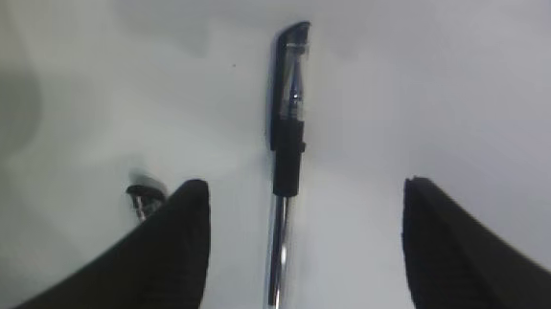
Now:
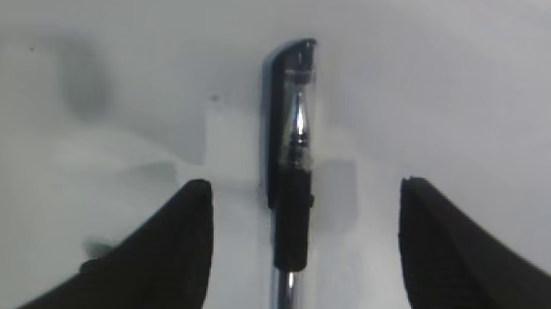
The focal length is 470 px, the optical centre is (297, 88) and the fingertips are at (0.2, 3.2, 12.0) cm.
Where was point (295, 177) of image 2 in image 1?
[291, 124]
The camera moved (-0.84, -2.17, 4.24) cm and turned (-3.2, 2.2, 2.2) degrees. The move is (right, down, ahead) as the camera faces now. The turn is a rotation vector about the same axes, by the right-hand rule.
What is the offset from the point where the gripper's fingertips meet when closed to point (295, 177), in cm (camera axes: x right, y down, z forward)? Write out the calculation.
Same point in image 1: (291, 124)
Lens distortion: small
With the camera's turn undone = (291, 124) rotated by (3.2, -2.2, -2.2) degrees = (274, 98)
Shift in y = 98 - 177 = -79 px
Pixels from centre = 98 - 88 = 10 px
Depth = (focal length × move down - pixels from centre × move ahead) / shift = (470 × (-2.17) - 10 × 4.24) / (-79) = (-1019.9 - 42.4) / (-79) = -1062.3 / (-79) = 13.4 cm
Right of the camera = (x - centre x) × depth / focal length = (295 - 297) × 13.4 / 470 = -0.1 cm
Down from the camera = (y - centre y) × depth / focal length = (177 - 88) × 13.4 / 470 = 2.5 cm
Offset = (right, down, depth) - fingertips = (-0.1, 2.5, 13.4) - (0.2, 3.2, 12.0) = (-0.3, -0.7, 1.4) cm
If I closed now, would that point be between the fingertips? maybe
